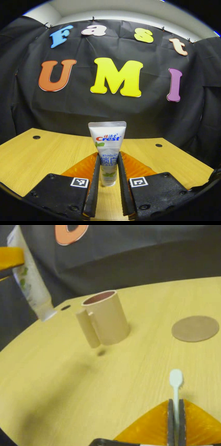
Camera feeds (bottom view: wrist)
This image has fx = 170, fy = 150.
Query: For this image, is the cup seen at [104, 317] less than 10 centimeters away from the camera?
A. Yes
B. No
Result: B.
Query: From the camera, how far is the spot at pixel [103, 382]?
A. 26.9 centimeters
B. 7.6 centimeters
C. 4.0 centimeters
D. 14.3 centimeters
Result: A.
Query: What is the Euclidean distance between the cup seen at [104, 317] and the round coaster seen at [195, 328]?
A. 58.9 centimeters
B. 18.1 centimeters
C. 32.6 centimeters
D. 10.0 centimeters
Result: B.
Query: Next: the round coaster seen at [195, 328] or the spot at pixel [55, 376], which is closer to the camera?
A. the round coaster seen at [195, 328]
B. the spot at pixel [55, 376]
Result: A.
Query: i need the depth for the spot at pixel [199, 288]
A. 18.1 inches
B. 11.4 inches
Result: A.
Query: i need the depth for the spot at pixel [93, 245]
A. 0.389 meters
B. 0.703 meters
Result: B.
